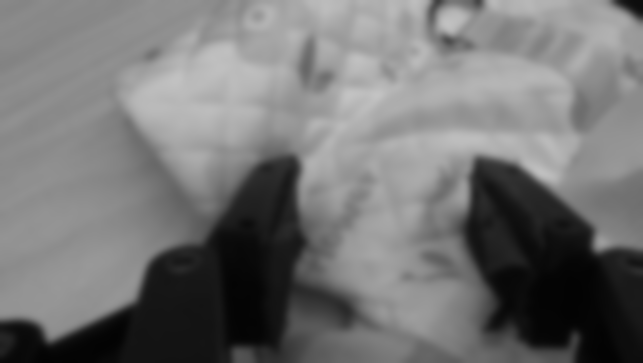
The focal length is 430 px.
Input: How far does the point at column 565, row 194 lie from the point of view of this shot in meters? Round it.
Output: 0.10 metres
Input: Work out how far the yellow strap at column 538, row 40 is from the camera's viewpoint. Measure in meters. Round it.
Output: 0.11 metres
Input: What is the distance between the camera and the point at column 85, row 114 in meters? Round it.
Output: 0.14 metres
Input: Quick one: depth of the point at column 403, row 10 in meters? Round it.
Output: 0.12 metres
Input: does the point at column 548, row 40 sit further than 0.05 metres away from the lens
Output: yes
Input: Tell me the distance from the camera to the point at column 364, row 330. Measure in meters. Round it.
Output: 0.08 metres
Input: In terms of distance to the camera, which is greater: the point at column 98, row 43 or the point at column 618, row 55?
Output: the point at column 98, row 43
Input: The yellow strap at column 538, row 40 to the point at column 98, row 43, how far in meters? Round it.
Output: 0.15 metres
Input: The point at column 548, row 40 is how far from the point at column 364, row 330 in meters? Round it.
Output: 0.09 metres
